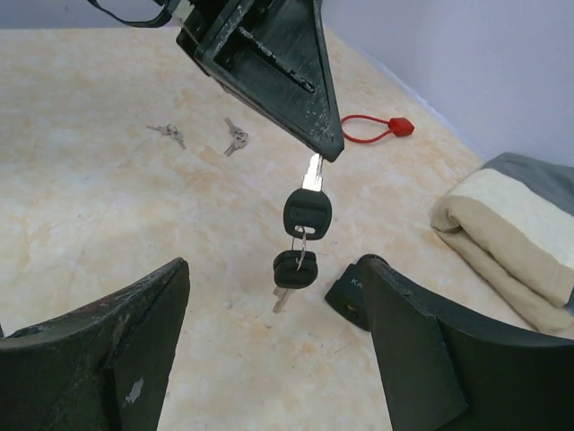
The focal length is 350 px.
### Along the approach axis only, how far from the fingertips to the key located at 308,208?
1.8 inches

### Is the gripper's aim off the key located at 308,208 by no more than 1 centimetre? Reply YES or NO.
NO

